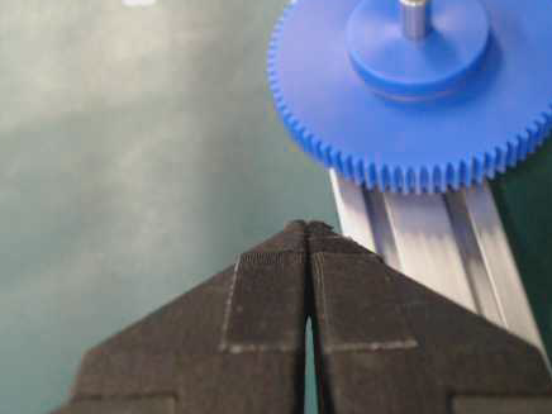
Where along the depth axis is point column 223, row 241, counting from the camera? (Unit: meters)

0.35 meters

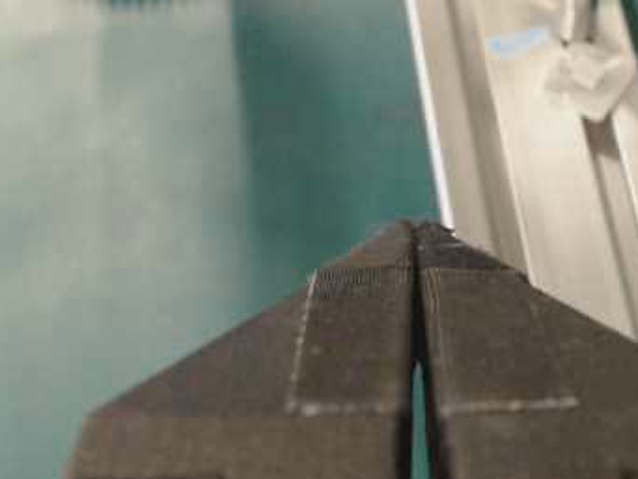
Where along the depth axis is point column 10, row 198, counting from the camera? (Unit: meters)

0.37 meters

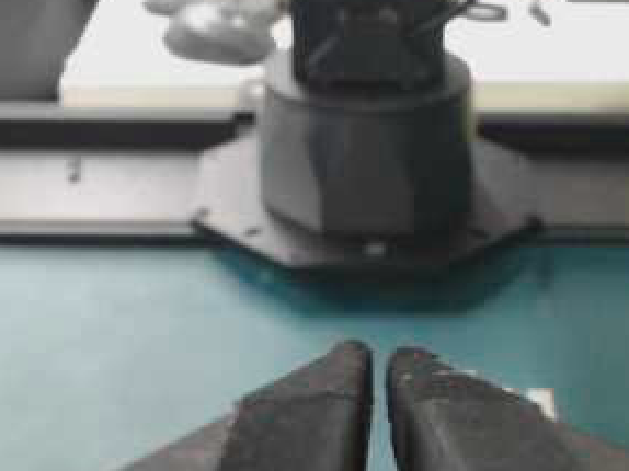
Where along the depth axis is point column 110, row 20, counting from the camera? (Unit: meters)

1.48 meters

